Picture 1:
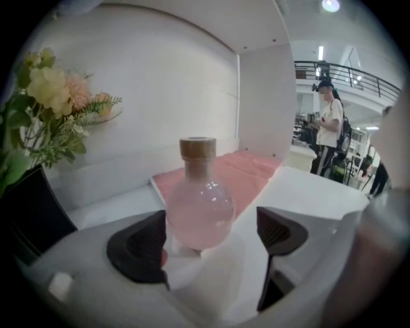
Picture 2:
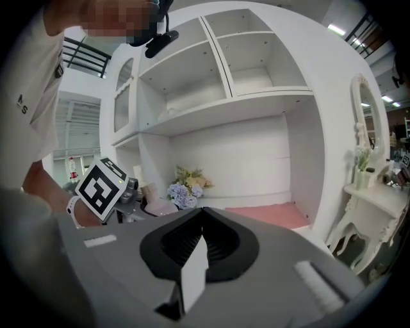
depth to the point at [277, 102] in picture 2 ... 10.7 inches
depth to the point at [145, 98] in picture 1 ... 7.1 inches
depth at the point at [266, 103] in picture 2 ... 11.6 inches
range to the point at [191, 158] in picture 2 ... 24.2 inches
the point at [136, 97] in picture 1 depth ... 6.5 inches
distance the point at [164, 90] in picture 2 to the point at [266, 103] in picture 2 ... 24.7 inches
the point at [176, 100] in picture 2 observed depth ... 22.3 inches
